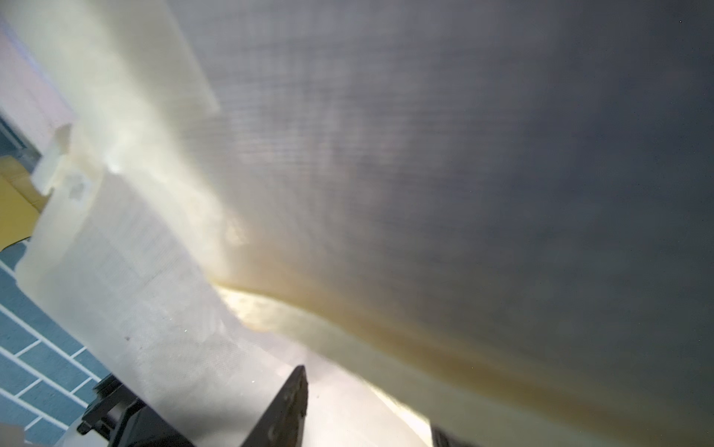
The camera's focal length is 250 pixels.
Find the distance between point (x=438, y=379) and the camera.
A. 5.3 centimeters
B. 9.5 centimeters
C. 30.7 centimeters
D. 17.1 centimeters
B. 9.5 centimeters
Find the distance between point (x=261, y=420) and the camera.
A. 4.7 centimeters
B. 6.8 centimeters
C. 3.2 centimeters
B. 6.8 centimeters
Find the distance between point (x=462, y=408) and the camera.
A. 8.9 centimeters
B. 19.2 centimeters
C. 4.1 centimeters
A. 8.9 centimeters
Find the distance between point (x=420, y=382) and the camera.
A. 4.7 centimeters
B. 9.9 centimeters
B. 9.9 centimeters
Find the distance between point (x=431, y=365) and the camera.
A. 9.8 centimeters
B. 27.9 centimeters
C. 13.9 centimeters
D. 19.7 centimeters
A. 9.8 centimeters
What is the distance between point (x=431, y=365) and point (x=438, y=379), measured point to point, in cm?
0.5 centimeters
